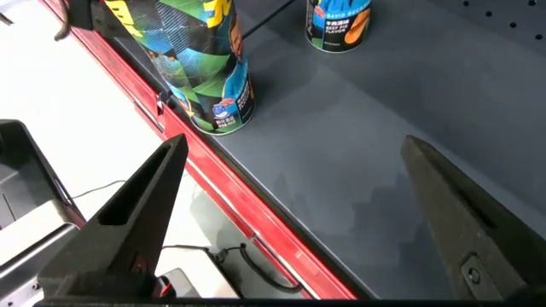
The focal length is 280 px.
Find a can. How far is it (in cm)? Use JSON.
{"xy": [338, 17], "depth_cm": 25.3}
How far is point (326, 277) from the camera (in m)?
0.210
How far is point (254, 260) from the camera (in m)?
1.063
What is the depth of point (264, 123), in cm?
26.6
